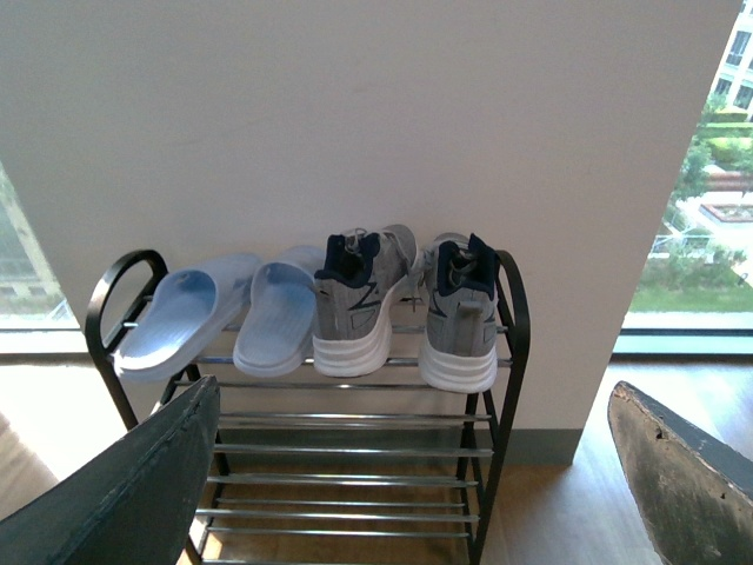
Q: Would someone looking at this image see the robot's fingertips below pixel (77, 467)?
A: No.
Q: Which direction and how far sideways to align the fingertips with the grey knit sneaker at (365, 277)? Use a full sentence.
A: The left-right offset of the grey knit sneaker at (365, 277) with respect to the end effector is 0.019 m to the left.
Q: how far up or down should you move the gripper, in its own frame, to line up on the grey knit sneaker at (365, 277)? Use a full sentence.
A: The gripper's vertical error to the grey knit sneaker at (365, 277), expressed in its own frame, is 0.142 m down.
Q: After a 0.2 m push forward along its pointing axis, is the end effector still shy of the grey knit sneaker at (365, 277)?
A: yes
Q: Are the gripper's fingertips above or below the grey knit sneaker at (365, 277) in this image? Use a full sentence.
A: In the image, the gripper's fingertips are below the grey knit sneaker at (365, 277).
